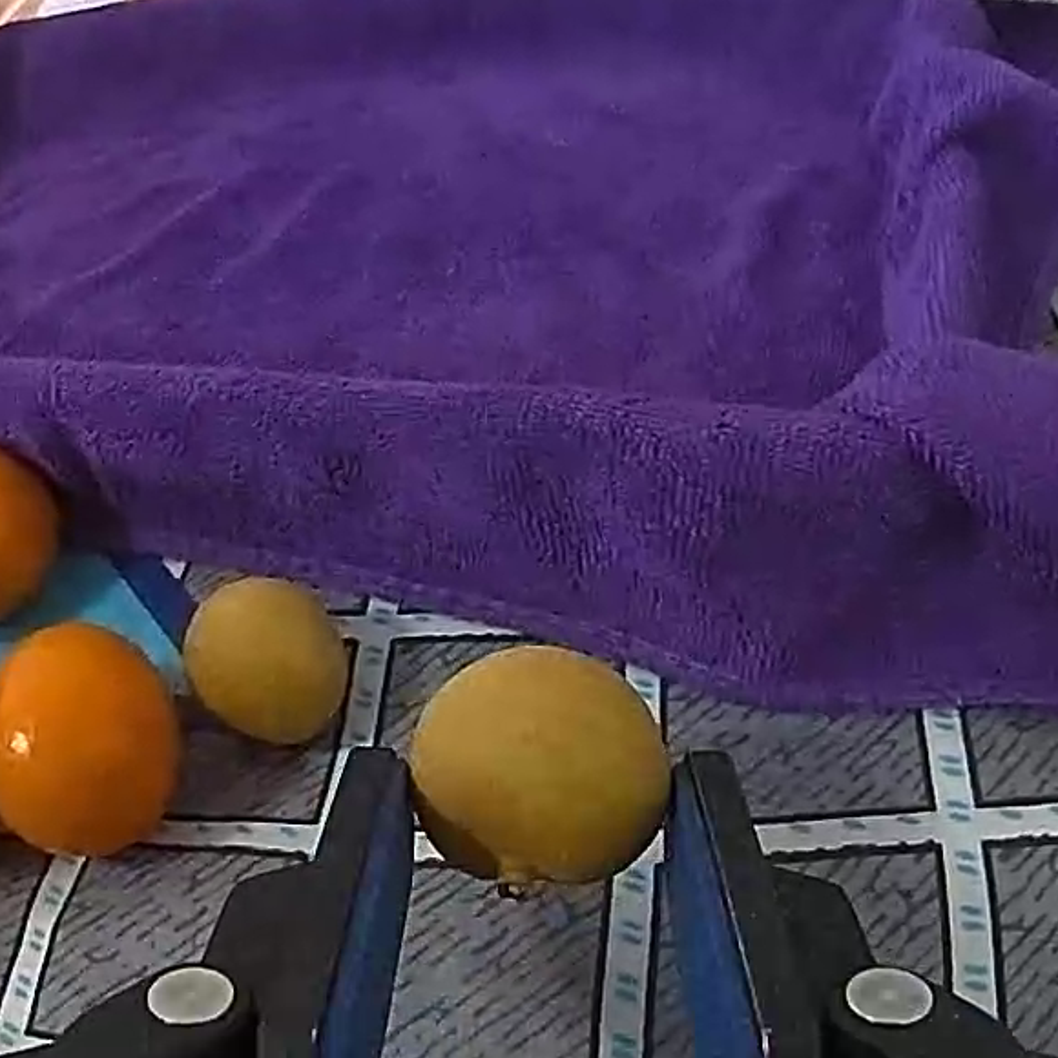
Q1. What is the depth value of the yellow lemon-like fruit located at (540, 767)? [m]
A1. 0.111 m

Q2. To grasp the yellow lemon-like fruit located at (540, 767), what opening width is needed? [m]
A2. 0.027 m

